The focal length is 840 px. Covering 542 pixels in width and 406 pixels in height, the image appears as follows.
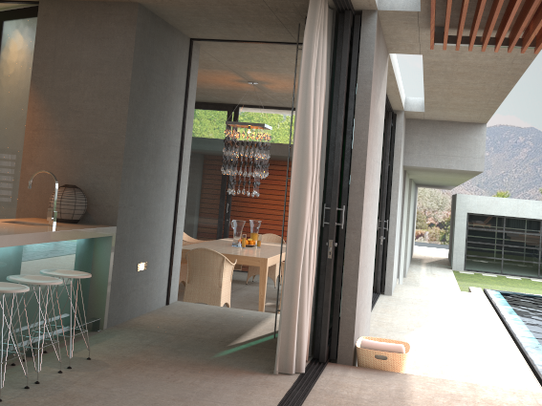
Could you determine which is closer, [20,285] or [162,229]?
[20,285]

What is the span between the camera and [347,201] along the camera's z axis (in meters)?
7.24

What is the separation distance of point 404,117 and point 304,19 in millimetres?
8425

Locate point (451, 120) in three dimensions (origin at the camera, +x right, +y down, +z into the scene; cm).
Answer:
(345, -159, 1644)

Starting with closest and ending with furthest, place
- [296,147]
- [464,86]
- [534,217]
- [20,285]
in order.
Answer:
[20,285]
[296,147]
[464,86]
[534,217]

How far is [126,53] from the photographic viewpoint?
24.8 feet

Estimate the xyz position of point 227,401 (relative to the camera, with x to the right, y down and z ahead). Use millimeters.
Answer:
(-280, 1246, 5530)

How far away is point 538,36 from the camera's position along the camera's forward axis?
24.1ft

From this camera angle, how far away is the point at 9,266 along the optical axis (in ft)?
19.6

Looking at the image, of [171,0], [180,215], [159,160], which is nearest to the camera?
[171,0]

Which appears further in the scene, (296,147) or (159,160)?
(159,160)

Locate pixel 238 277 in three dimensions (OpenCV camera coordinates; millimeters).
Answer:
(-599, 1332, 15565)

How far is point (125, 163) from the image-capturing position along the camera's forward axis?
7632mm

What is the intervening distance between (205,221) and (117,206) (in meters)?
9.17

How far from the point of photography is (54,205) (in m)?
6.83

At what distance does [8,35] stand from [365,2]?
3741 mm

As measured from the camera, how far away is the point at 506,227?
104ft

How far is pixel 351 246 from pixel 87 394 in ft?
8.93

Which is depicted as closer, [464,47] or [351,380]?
[351,380]

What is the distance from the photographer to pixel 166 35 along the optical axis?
27.7 feet

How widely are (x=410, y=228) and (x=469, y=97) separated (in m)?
16.5

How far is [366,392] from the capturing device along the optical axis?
20.7 feet

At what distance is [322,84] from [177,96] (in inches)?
103
